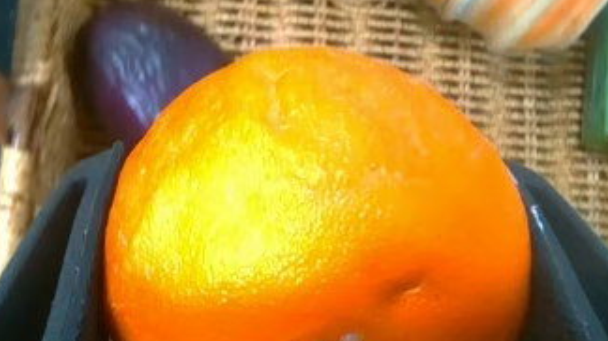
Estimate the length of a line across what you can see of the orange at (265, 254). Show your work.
Real size ≈ 6.7 cm
Opposite edges: (104, 254), (530, 254)
Apparent size = 530 - 104 = 426 px
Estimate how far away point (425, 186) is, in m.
0.09
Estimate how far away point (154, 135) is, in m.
0.10
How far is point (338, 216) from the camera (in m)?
0.08
